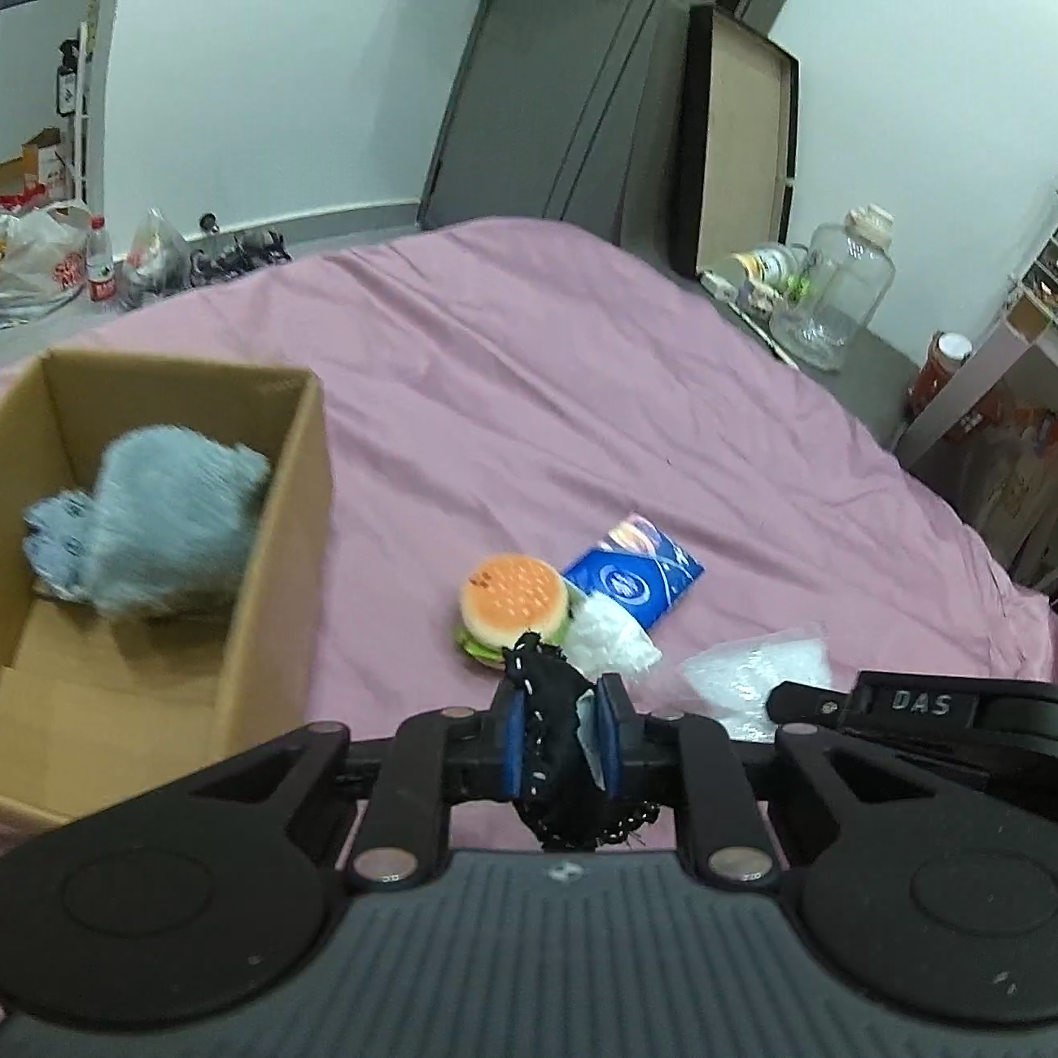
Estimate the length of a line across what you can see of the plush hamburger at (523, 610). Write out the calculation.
Actual size ≈ 4.7 cm
Edge pixels: (461, 610), (568, 610)
Apparent size = 568 − 461 = 107 px
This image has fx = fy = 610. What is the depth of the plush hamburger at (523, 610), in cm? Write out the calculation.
Depth = focal length × actual size ÷ apparent size = 610 × 4.7 ÷ 107 = 26.8 cm
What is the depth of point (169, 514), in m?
0.179
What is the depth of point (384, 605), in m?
0.276
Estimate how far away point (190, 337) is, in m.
0.347
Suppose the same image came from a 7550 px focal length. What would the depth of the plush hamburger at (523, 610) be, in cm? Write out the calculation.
Depth = focal length × actual size ÷ apparent size = 7550 × 4.7 ÷ 107 = 331.6 cm
